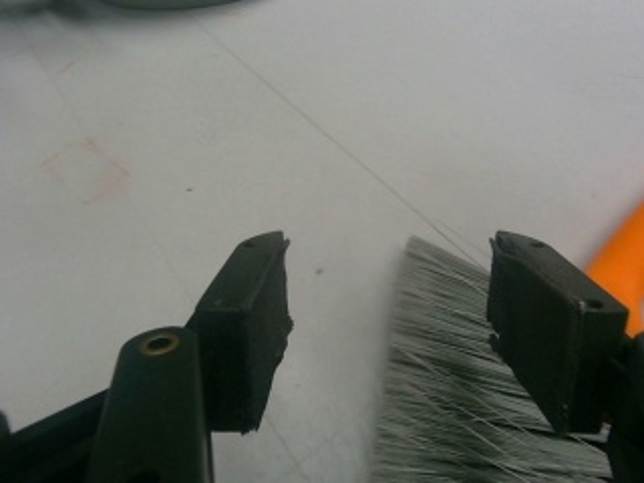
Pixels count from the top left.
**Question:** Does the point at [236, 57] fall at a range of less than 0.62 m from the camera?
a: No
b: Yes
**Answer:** b

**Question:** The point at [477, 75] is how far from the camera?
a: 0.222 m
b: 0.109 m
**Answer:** a

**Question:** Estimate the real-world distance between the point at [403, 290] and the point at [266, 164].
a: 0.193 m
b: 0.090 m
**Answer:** b

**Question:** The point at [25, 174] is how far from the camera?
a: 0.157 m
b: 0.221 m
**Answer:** b

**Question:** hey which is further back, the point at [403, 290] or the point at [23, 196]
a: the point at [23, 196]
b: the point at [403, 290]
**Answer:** a

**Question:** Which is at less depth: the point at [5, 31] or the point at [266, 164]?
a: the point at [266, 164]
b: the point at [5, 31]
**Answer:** a

